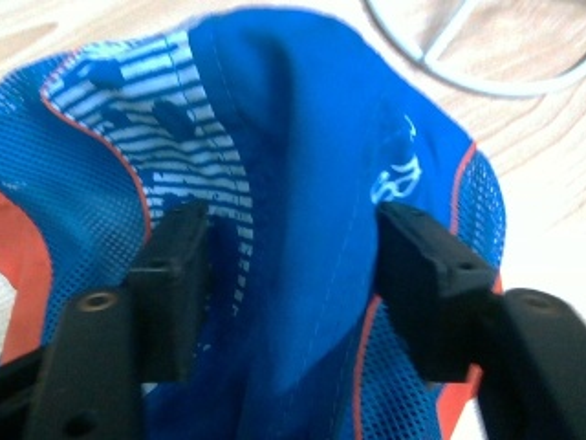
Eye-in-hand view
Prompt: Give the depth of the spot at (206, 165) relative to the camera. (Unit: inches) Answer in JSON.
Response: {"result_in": 3.7}

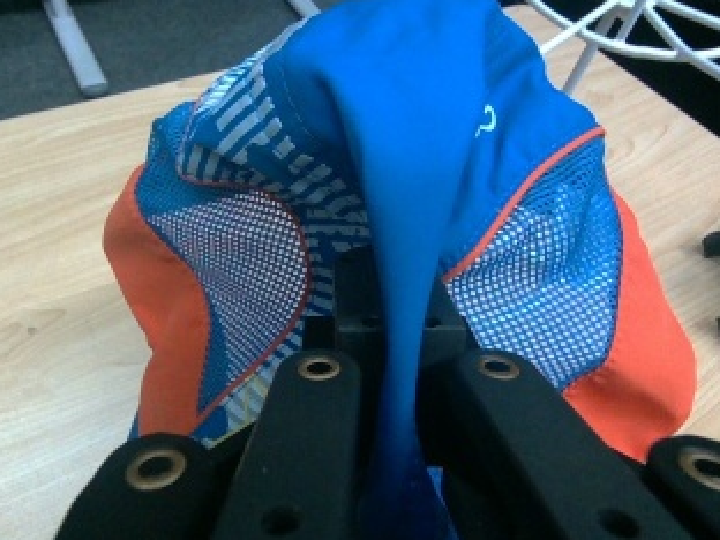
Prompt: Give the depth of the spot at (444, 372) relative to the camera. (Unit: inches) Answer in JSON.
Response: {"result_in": 3.2}

